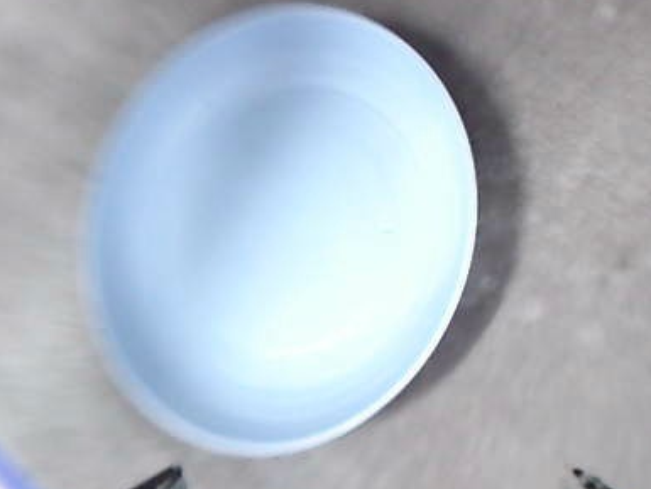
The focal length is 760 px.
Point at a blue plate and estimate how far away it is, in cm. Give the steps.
Location: (279, 225)
Edges: (281, 5), (281, 454)
Apparent size = 454 - 5 = 449 px
True size ≈ 20.1 cm
Depth = focal length · true size / apparent size = 760 · 20.1 / 449 = 34.0 cm
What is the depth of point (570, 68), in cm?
31.9
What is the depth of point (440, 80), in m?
0.342
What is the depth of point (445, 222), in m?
0.326
